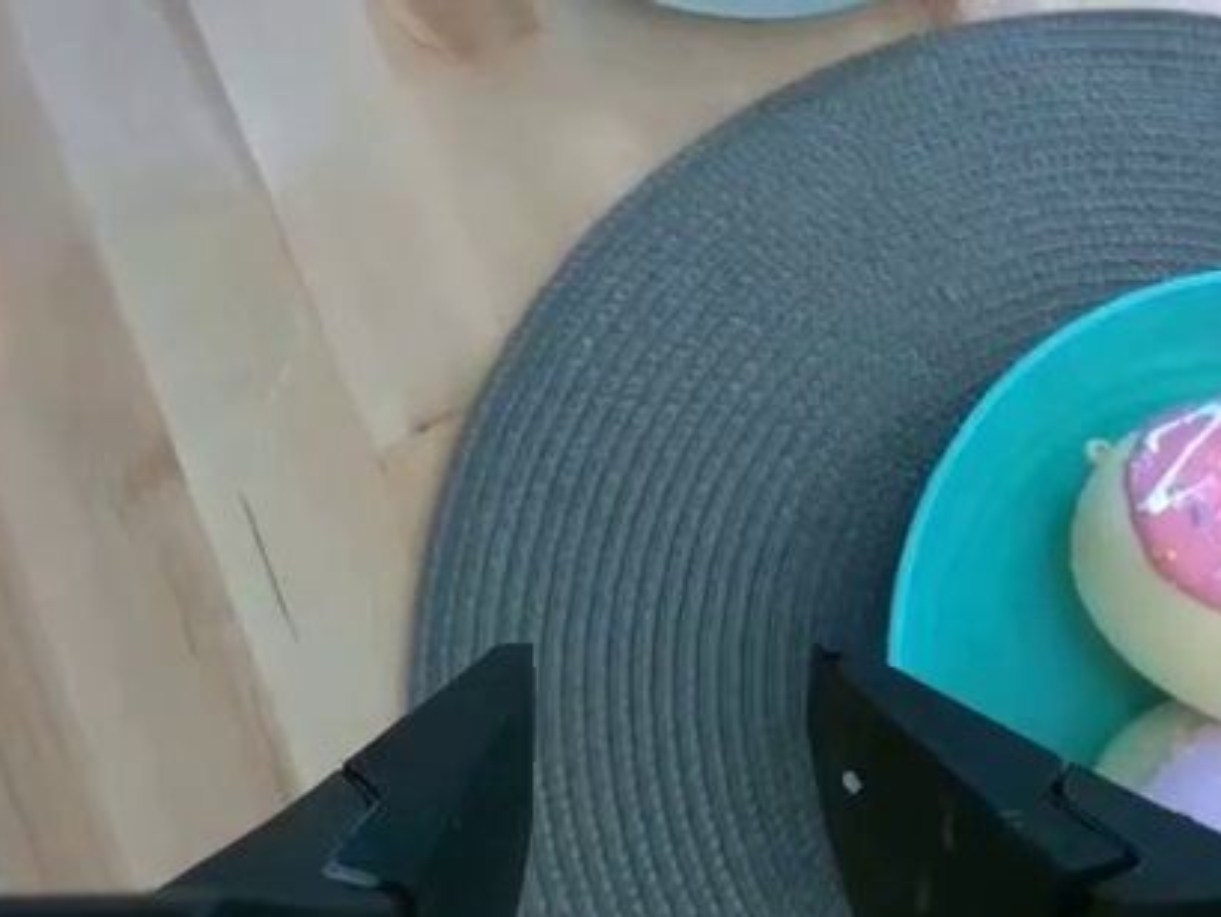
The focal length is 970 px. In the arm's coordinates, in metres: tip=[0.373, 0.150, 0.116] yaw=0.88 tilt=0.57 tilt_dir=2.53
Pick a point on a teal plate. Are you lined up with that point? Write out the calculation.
Teal plate: pixel (993, 507)
Spot straight below the gripper: (671, 718)
Offset right in the picture ≈ 0.076 m
Offset up in the picture ≈ 0.048 m
Picture right, in the arm's axes = (cos(yaw), sin(yaw)) = (cos(0.88), sin(0.88)) = (0.637, 0.771)
Picture up, in the arm's axes = (-sin(yaw), cos(yaw)) = (-0.771, 0.637)
Move = offset right × picture right + offset up × picture up = 0.076 × (0.637, 0.771) + 0.048 × (-0.771, 0.637) = (0.011, 0.089) m
Goal = tip + move = (0.373, 0.150) + (0.011, 0.089) = (0.384, 0.239) m
Distance to move = √(0.011² + 0.089²) = 0.090 m
Lined up (within 0.02 m)? 0.090 ≥ 0.02, so no
